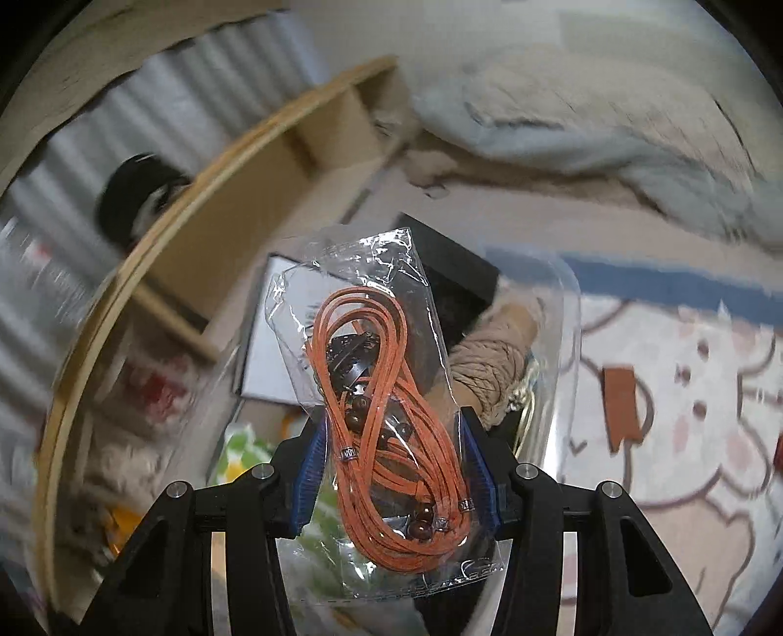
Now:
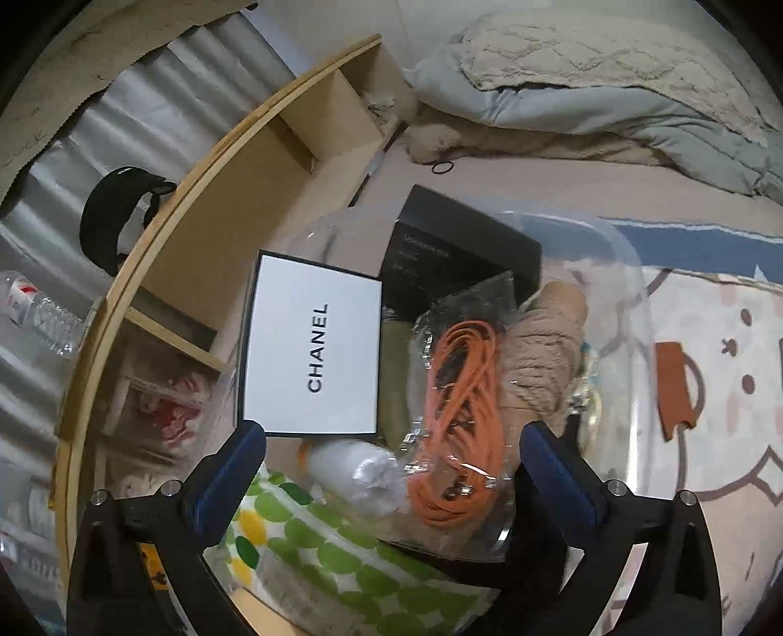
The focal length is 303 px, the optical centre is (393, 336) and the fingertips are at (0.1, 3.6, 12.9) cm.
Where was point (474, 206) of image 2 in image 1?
[447, 234]
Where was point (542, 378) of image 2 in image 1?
[485, 373]
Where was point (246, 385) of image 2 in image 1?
[247, 375]
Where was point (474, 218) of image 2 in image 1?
[444, 244]
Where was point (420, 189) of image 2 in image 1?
[404, 216]
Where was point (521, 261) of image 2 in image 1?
[479, 282]
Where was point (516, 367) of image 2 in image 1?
[465, 362]
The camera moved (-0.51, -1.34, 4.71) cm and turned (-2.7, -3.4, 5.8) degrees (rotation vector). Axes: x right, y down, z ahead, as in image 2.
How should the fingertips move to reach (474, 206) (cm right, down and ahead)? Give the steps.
Same point in image 1: (447, 234)
Lens distortion: too large to triangulate
Depth by eye ≈ 20.0 cm
Right of the camera ≈ 5.9 cm
Down from the camera ≈ -9.4 cm
Offset = (right, down, depth) − fingertips = (5.9, -9.4, 20.0) − (0.1, 3.6, 12.9) = (5.8, -13.0, 7.1) cm
Would closing now pinch that exact spot? no
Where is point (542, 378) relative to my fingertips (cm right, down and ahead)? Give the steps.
Same point in image 1: (485, 373)
Lens distortion: too large to triangulate
Depth by eye ≈ 15.2 cm
Right of the camera ≈ 8.2 cm
Down from the camera ≈ 2.3 cm
Offset = (right, down, depth) − fingertips = (8.2, 2.3, 15.2) − (0.1, 3.6, 12.9) = (8.1, -1.3, 2.3) cm
Would closing now pinch that exact spot? no
